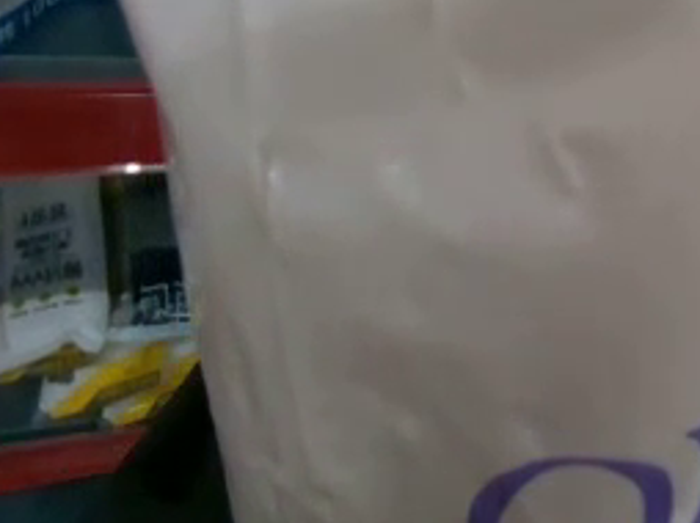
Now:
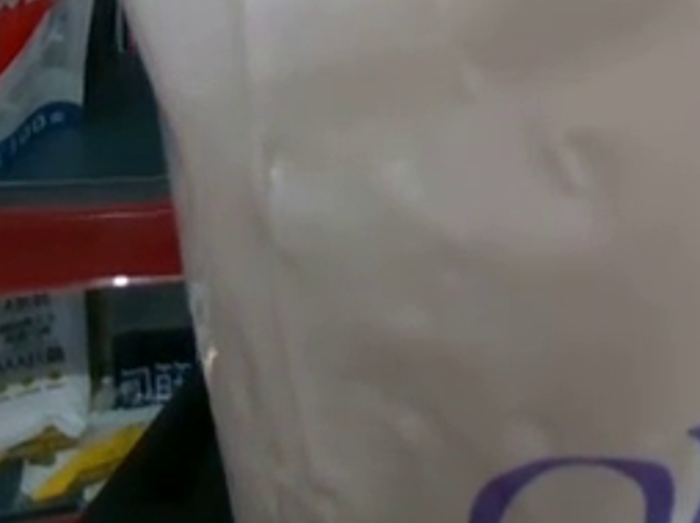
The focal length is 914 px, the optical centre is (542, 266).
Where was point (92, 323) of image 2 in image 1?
[110, 238]
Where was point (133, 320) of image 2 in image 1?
[151, 237]
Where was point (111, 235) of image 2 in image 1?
[130, 117]
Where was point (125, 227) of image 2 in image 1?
[144, 106]
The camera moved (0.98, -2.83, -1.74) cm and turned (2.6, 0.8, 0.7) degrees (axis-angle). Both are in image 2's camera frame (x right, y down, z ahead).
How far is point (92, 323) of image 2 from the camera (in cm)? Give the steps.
Same point in image 1: (110, 238)
Lens distortion: small
Without the rotation = (110, 238) rotated by (-2.6, -0.8, -0.7) degrees = (94, 285)
Parallax in y = 285 - 323 = -38 px
Pixels from centre = 285 - 266 = 19 px
Depth = (focal length * move down - pixels from centre * move ahead) / parallax = (914 * (-2.83) - 19 * (-1.74)) / (-38) = (-2586.62 - (-33.06)) / (-38) = -2553.56 / (-38) = 67.2 cm
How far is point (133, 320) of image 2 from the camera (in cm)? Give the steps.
Same point in image 1: (151, 237)
Lens distortion: small
Without the rotation = (151, 237) rotated by (-2.6, -0.8, -0.7) degrees = (136, 283)
Parallax in y = 283 - 320 = -37 px
Pixels from centre = 283 - 266 = 17 px
Depth = (focal length * move down - pixels from centre * move ahead) / parallax = (914 * (-2.83) - 17 * (-1.74)) / (-37) = (-2586.62 - (-29.58)) / (-37) = -2557.04 / (-37) = 69.1 cm
